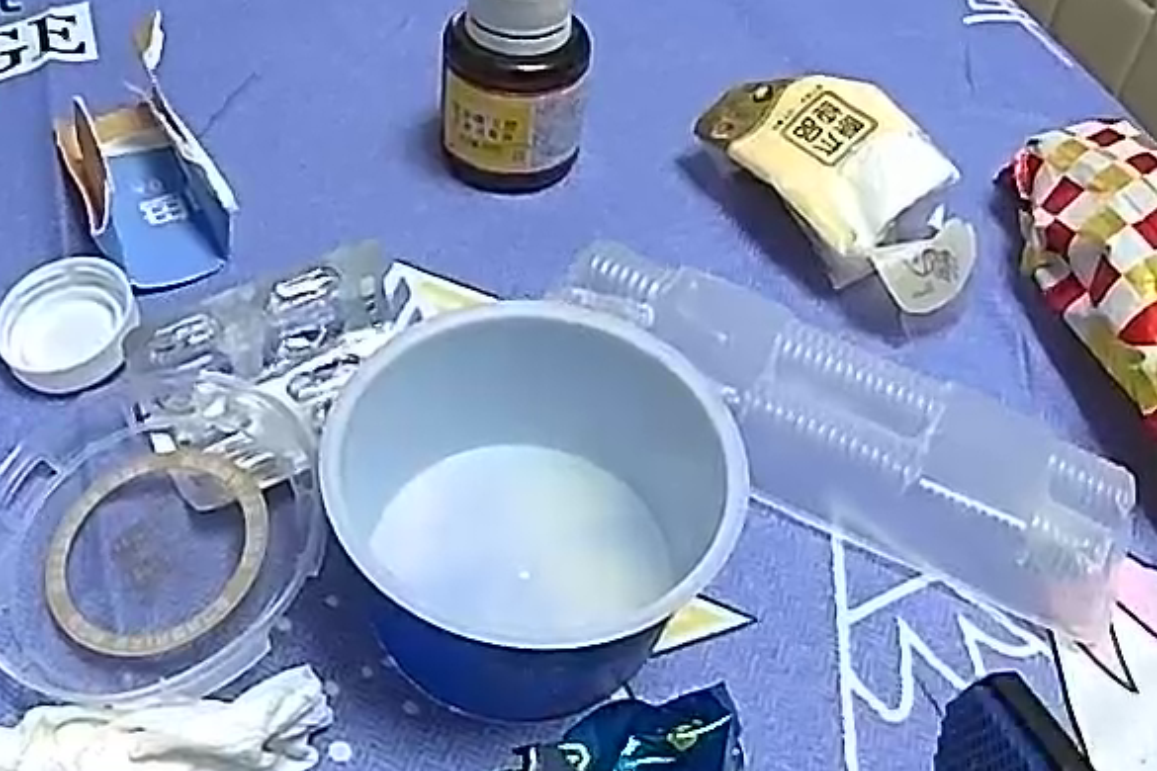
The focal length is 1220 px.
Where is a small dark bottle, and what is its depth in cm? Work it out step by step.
Pixel: (517, 54)
Edges: (441, 63), (587, 68)
Apparent size = sqrt((587 - 441)^2 + (68 - 63)^2) = 146 px
Actual size ≈ 4.3 cm
Depth = focal length * actual size / apparent size = 1220 * 4.3 / 146 = 35.9 cm
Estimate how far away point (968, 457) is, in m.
0.284
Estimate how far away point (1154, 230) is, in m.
0.303
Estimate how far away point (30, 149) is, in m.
0.387
